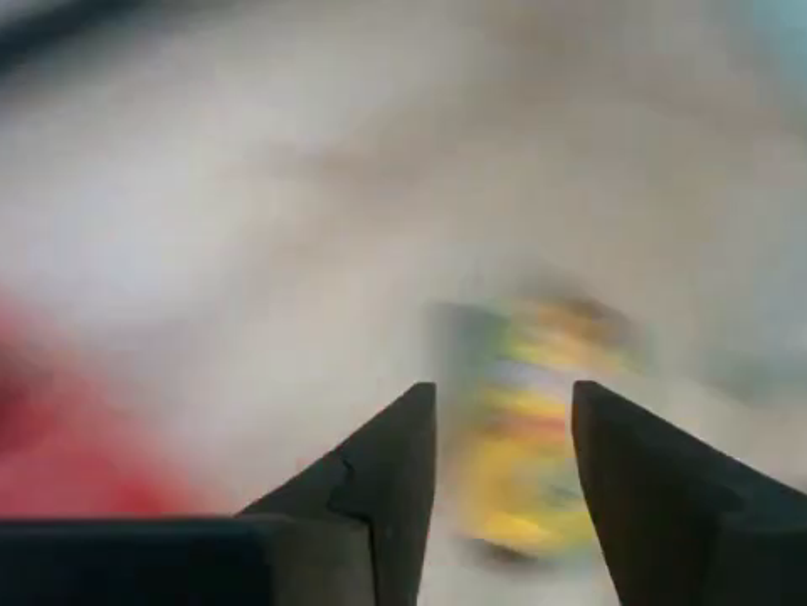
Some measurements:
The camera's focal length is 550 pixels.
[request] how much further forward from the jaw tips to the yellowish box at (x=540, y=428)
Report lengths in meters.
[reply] ~0.103 meters
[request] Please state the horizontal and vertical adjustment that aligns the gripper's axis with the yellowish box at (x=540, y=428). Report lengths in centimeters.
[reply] right by 2.3 centimeters, down by 7.1 centimeters
